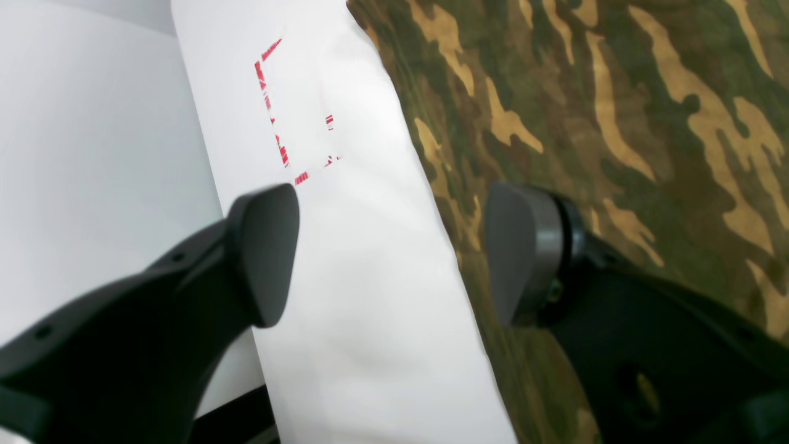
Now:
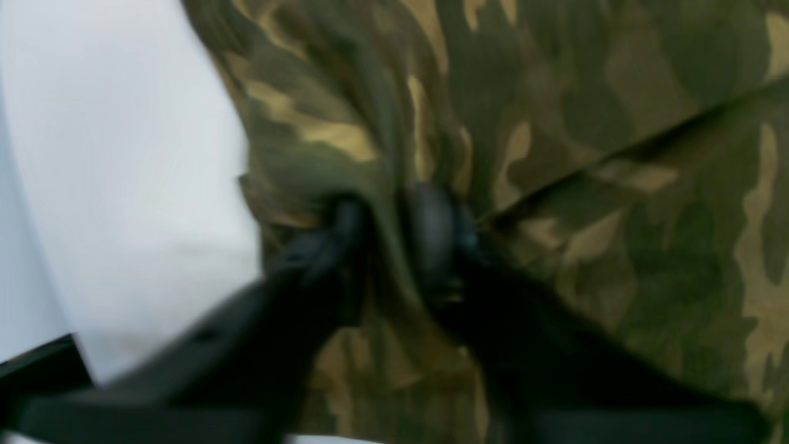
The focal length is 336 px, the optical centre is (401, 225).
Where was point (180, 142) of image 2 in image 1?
[377, 295]
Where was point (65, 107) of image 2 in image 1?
[296, 258]
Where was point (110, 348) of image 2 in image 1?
[298, 419]
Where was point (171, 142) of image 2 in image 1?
[371, 293]
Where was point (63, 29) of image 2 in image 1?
[304, 216]
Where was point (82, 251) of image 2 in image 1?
[291, 348]
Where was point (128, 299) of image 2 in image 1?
[320, 386]
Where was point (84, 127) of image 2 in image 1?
[309, 272]
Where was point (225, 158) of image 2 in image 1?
[408, 310]
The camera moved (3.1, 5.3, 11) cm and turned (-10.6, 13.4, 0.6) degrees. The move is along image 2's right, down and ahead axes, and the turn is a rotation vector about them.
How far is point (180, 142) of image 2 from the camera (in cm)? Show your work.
In image 1: (377, 295)
Lens distortion: small
Without the rotation = (377, 295) rotated by (10.6, -13.4, -0.6) degrees = (297, 234)
Parallax in x = 297 - 180 = 117 px
Pixels from centre = 297 - 401 = -104 px
Depth = (focal length · move right - pixels from centre · move ahead) / parallax = (336 · 3.1 - (-104) · 11) / 117 = (1041.6 - (-1144)) / 117 = 2185.6 / 117 = 18.7 cm
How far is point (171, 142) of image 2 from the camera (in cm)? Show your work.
In image 1: (371, 293)
Lens distortion: small
Without the rotation = (371, 293) rotated by (10.6, -13.4, -0.6) degrees = (290, 232)
Parallax in x = 290 - 171 = 119 px
Pixels from centre = 290 - 401 = -111 px
Depth = (focal length · move right - pixels from centre · move ahead) / parallax = (336 · 3.1 - (-111) · 11) / 119 = (1041.6 - (-1221)) / 119 = 2262.6 / 119 = 19.0 cm
